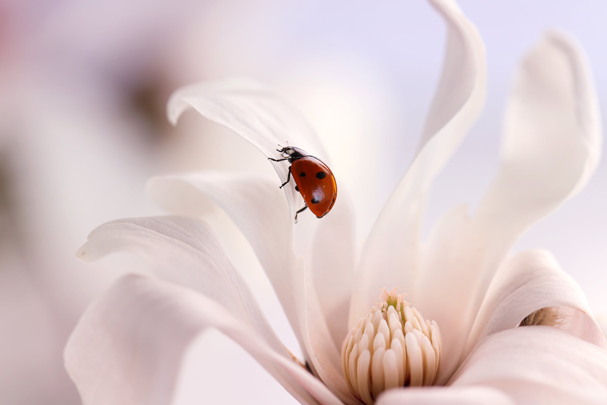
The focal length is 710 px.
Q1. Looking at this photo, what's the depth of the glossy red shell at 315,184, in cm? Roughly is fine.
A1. Around 7 centimetres.

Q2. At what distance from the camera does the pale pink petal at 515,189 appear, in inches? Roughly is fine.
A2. Looks like 3 inches.

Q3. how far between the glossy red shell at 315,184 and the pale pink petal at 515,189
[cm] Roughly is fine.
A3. Roughly 2 centimetres in a straight line.

